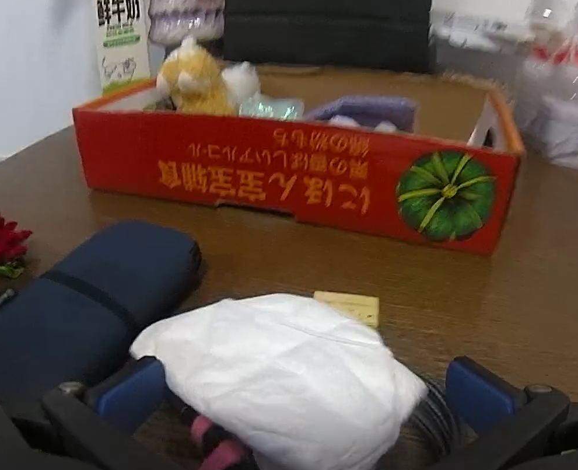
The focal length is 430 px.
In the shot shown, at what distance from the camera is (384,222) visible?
0.262 m

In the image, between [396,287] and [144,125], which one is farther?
[144,125]

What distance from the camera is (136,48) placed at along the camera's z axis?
1.713 feet

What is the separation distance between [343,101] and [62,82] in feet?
2.369

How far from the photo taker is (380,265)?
24.5 cm

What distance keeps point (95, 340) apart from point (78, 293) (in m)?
0.031

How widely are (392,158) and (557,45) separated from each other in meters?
0.354

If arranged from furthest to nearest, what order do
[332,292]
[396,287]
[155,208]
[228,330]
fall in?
[155,208], [396,287], [332,292], [228,330]

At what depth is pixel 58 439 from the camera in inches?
2.87

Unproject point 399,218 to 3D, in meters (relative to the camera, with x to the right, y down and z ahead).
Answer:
(0.067, -0.010, 0.257)

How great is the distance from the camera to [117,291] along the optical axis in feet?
0.603

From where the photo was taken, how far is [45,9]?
2.268 feet

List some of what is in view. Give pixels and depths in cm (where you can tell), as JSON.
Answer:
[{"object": "coiled black cable", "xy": [434, 418]}, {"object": "white crumpled cloth", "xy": [289, 375], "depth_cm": 11.6}, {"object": "dark blue pouch", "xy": [84, 299], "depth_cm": 17.6}, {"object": "small yellow card", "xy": [350, 305]}]

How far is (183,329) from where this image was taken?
0.446ft

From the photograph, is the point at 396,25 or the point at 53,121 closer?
the point at 396,25

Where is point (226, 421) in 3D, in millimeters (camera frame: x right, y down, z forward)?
(-17, 50, 108)

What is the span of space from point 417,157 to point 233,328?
0.495 feet

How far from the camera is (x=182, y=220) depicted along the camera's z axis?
0.964 ft
